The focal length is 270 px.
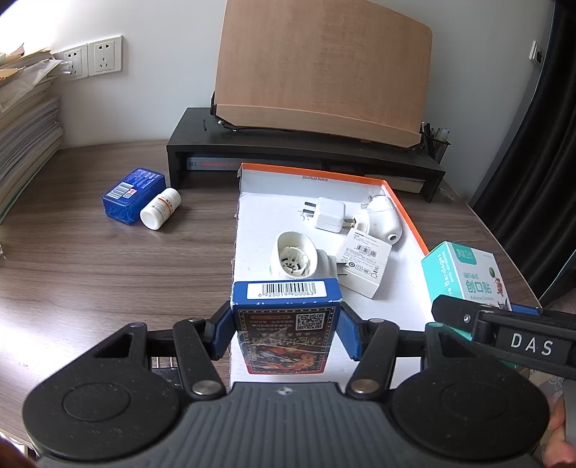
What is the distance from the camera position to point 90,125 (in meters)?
0.447

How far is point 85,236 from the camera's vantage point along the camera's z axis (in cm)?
28.7

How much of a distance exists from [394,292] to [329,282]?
0.197 meters

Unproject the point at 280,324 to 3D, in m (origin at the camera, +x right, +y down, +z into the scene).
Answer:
(-0.003, 0.042, 0.137)

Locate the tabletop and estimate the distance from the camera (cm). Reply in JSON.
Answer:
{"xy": [107, 273], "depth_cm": 25.7}

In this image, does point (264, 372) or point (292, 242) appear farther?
point (292, 242)

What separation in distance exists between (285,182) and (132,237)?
0.231 meters

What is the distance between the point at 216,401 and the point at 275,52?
450mm

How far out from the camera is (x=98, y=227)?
303 mm

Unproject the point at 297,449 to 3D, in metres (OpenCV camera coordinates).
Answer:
(0.002, 0.039, 0.041)

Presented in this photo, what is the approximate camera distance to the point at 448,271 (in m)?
0.159

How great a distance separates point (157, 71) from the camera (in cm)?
41.4

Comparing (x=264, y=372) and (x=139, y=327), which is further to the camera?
(x=264, y=372)

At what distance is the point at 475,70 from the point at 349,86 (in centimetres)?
46.1

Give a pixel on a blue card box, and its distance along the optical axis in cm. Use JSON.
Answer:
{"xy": [286, 317], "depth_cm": 13.4}

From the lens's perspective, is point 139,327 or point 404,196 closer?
point 139,327

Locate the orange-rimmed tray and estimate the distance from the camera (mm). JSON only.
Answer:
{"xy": [407, 222], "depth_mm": 340}

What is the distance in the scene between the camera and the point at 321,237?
0.352 meters

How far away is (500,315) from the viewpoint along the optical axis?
83 millimetres

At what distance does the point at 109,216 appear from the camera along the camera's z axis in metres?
0.320

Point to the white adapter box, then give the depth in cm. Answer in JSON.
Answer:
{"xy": [364, 268], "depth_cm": 28.7}

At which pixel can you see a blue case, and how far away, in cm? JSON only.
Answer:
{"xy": [134, 196], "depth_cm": 31.1}
